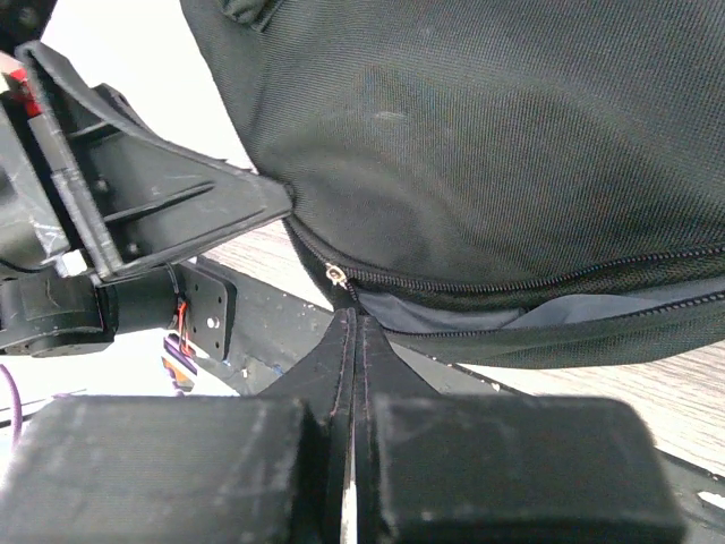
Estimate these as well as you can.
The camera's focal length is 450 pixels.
Measure the straight-line distance from the spot at [460, 176] to the spot at [701, 209]. In centimeters, please. Answer in JSON.
Answer: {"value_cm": 7.9}
Say the depth of the spot at [60, 145]. In centimeters, please. Answer in JSON.
Answer: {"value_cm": 18.3}
When you look at this picture and think about how far things are from the camera, which would you say is nearer, the spot at [671, 144] or the spot at [48, 144]? Answer in JSON.
Answer: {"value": "spot at [671, 144]"}
How much distance separates the camera from the spot at [701, 209]? In centimeters, please. Answer in JSON.
Answer: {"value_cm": 14.0}
How far into the scene is the spot at [416, 192], counting from the camera? In centimeters, please. Answer in JSON.
Answer: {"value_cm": 18.4}
At what distance from the camera does the spot at [705, 440] appear? In centimeters, please. Answer in JSON.
Answer: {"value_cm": 16.0}
For this image, determine the depth of the spot at [460, 176]. In centimeters, please. Answer in JSON.
Answer: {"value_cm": 17.2}
Kindly provide the distance between the spot at [48, 144] and the spot at [60, 145]. In centimeters, please. Answer in JSON.
Answer: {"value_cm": 0.7}
